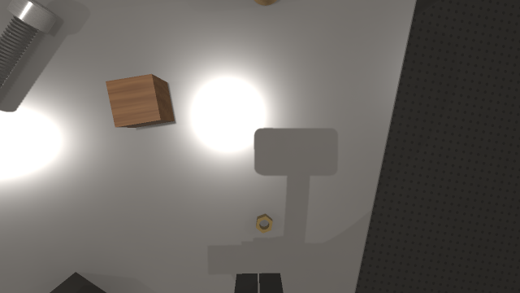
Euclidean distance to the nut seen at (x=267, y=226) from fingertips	7.3 centimeters.
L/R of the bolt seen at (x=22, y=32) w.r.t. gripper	Left.
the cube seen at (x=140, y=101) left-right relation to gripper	Left.
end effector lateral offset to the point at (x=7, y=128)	20.3 centimeters left.
